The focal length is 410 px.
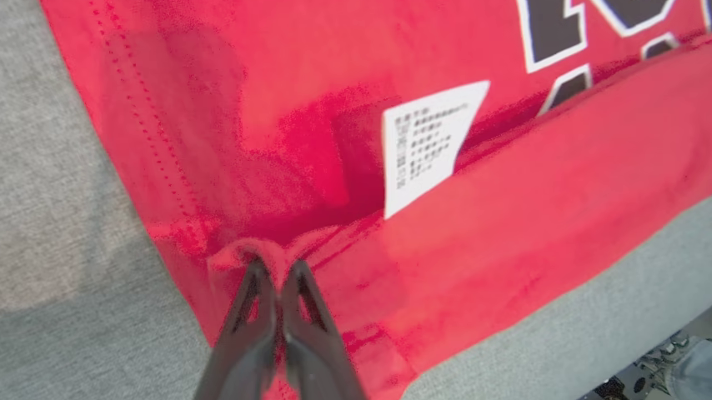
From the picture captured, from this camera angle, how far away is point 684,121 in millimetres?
203

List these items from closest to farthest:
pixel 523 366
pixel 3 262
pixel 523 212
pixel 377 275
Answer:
pixel 3 262, pixel 377 275, pixel 523 212, pixel 523 366

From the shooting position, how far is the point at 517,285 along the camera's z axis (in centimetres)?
19.0

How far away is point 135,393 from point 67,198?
6.8 centimetres

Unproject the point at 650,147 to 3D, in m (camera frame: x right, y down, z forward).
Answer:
(0.127, -0.022, 0.199)

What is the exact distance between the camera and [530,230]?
0.590ft

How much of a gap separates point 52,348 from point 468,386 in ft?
0.594

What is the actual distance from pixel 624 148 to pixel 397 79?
11.6cm

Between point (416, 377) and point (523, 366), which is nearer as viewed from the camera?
point (416, 377)

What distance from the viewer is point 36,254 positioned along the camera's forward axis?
103 mm

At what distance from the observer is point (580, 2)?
16.6 centimetres

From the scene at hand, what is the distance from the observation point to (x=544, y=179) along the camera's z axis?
6.83 inches

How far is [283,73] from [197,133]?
0.030 metres

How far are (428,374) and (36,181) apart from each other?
0.173 m

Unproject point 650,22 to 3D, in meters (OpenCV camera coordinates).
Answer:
(0.117, -0.071, 0.185)

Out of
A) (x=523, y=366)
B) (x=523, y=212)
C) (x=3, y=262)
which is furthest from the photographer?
(x=523, y=366)

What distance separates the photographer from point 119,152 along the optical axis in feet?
0.355

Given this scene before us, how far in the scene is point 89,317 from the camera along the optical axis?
0.112 meters

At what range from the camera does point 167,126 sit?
0.363 ft

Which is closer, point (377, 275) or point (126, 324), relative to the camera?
point (126, 324)

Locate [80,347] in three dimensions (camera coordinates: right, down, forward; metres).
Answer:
(-0.085, 0.046, 0.112)

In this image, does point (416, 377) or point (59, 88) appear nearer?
point (59, 88)

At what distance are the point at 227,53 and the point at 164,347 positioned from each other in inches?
3.73
